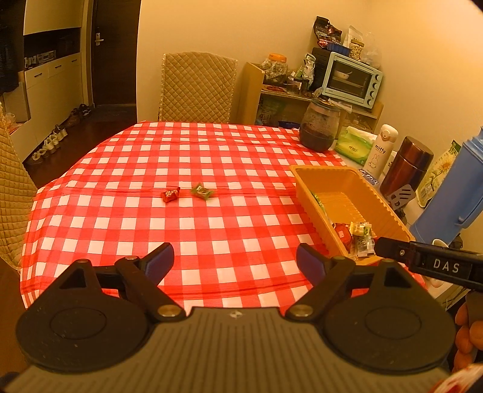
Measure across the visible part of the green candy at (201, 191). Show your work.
True span ≈ 4.2 cm
Opposite edges: (193, 187), (211, 196)
Span in pixels = √((211 - 193)² + (196 - 187)²) = 20 px
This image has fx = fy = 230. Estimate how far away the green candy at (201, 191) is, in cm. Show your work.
Distance from the camera = focal length × true span / span in pixels = 230 × 4.2 / 20 = 48.3 cm
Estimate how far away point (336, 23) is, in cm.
115.6
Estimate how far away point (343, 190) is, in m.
0.55
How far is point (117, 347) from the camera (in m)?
0.04
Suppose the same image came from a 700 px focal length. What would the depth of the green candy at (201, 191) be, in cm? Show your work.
Distance from the camera = focal length × true span / span in pixels = 700 × 4.2 / 20 = 147.0 cm
